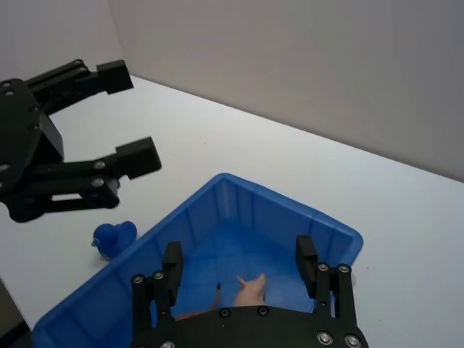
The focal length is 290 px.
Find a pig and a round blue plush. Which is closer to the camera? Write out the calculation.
Pig: pixel (250, 295), depth ≈ 27.6 cm
Round blue plush: pixel (112, 238), depth ≈ 33.1 cm
Comparison: 27.6 < 33.1
Answer: pig
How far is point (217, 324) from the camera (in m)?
0.11
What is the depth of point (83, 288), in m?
0.24
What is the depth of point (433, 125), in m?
0.40
